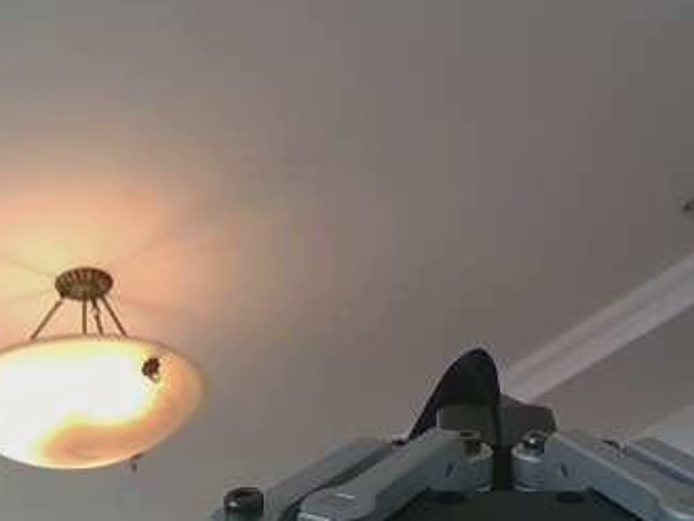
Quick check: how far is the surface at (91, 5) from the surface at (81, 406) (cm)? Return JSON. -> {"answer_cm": 86.6}
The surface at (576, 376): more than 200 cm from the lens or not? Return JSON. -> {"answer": true}
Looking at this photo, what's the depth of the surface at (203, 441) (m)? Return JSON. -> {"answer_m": 3.086}
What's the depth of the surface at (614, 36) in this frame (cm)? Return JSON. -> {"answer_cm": 188.9}
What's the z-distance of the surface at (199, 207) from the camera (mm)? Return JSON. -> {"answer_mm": 2094}
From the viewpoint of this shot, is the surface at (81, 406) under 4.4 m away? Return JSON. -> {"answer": true}
